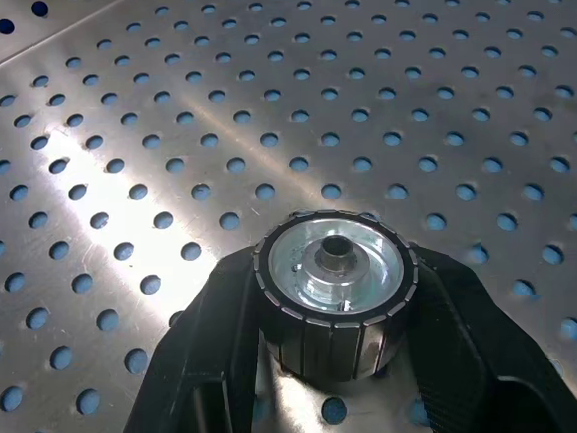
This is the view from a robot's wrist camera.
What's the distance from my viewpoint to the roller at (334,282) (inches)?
Roughly 3.2 in.
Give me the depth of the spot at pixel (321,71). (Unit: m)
0.160 m, roughly.
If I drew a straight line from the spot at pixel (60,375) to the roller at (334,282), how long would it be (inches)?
Just about 3.2 in.
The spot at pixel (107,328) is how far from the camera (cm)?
Roughly 11.1 cm from the viewpoint.
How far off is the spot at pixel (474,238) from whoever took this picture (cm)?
Depth: 12.4 cm.
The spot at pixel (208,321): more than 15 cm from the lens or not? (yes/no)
No
